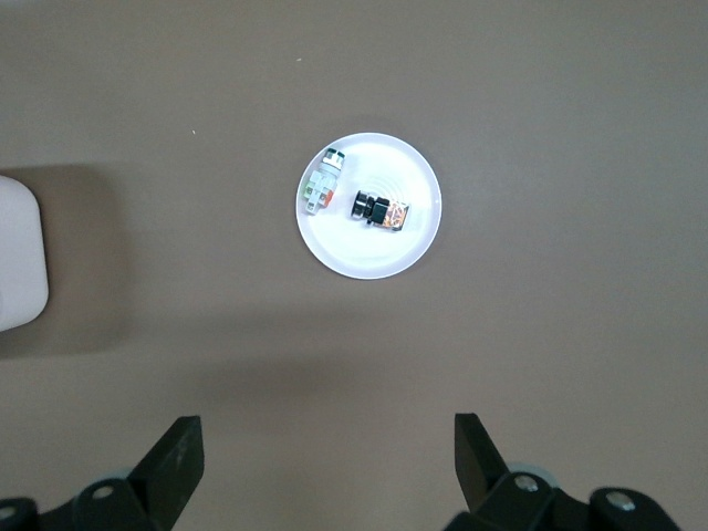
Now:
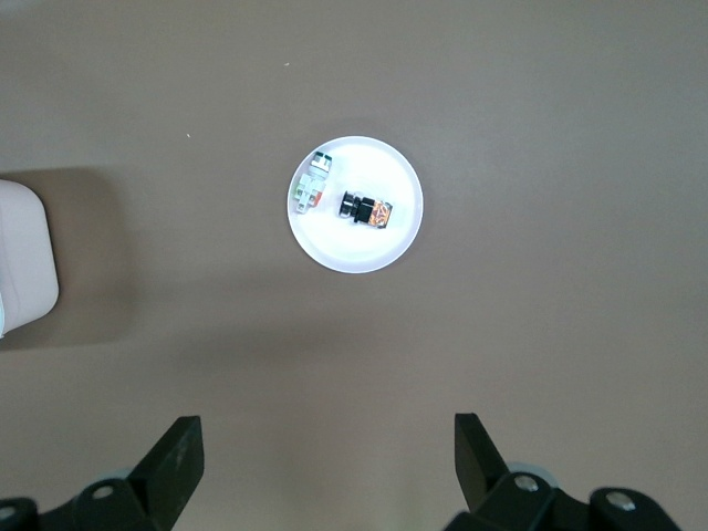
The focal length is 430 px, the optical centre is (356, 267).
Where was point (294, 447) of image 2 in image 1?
[297, 472]
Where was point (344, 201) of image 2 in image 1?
[357, 201]
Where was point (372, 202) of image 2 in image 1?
[386, 203]
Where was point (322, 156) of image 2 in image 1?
[334, 153]
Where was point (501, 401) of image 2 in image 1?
[527, 423]
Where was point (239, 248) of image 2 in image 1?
[243, 251]
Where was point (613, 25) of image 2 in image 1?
[641, 21]
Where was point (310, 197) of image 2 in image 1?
[320, 196]
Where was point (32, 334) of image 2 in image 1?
[17, 342]
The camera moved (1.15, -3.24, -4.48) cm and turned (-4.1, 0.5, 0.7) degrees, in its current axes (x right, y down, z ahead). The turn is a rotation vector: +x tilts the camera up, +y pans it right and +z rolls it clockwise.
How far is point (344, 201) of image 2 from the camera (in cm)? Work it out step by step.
Match in image 1: (357, 201)
Lens distortion: small
Without the rotation = (357, 201) rotated by (4.1, -0.5, -0.7) degrees = (352, 169)
Disparity in y = 169 - 201 = -32 px
Pixels from centre = 169 - 267 = -98 px
Depth = (focal length * move down - pixels from centre * move ahead) / disparity = (430 * (-3.24) - (-98) * (-4.48)) / (-32) = (-1393.2 - 439.04) / (-32) = -1832.24 / (-32) = 57.3 cm
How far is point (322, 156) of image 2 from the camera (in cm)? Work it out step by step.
Match in image 1: (334, 153)
Lens distortion: small
Without the rotation = (334, 153) rotated by (4.1, -0.5, -0.7) degrees = (328, 120)
Disparity in y = 120 - 156 = -36 px
Pixels from centre = 120 - 267 = -147 px
Depth = (focal length * move down - pixels from centre * move ahead) / disparity = (430 * (-3.24) - (-147) * (-4.48)) / (-36) = (-1393.2 - 658.56) / (-36) = -2051.76 / (-36) = 57.0 cm
